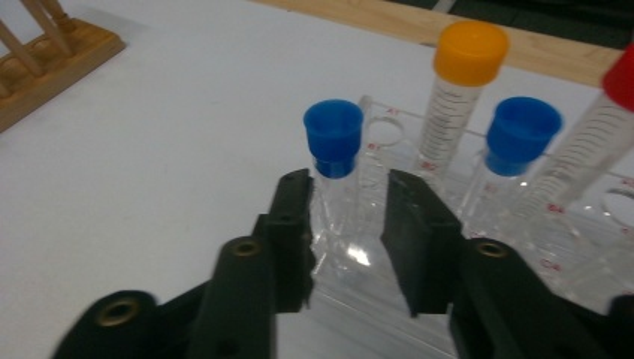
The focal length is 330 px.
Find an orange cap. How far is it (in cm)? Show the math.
Position in the image: (471, 48)
Opposite edges: (462, 84), (480, 21)
Apparent size = √((480 - 462)² + (84 - 21)²) = 66 px
Actual size ≈ 2.1 cm
Distance = focal length · actual size / apparent size = 330 · 2.1 / 66 = 10.5 cm
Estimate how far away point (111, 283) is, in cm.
18.5
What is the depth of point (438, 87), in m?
0.111
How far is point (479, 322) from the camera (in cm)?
6.4
